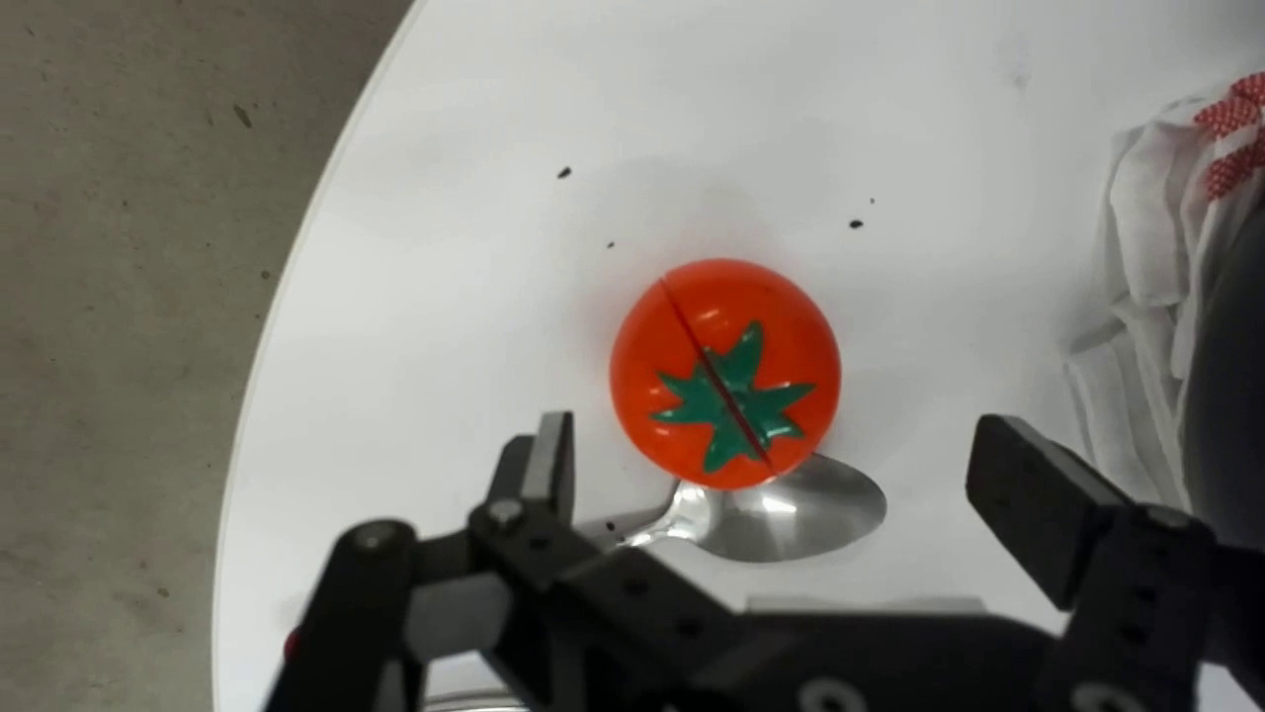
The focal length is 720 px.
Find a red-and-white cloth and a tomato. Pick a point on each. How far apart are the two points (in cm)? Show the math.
Red-and-white cloth: pixel (1188, 166), depth: about 18.1 cm
Tomato: pixel (726, 352), depth: about 16.3 cm
Gap in the image plane: about 12.6 cm
Depth gap = 18.1 - 16.3 = 1.8 cm
Distance = sqrt(gap in the image plane^2 + depth gap^2) = sqrt(12.6^2 + 1.8^2) = 12.7 cm
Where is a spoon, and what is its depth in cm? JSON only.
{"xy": [784, 520], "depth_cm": 21.1}
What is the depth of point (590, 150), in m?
0.20
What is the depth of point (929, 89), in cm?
19.1
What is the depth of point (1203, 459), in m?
0.17
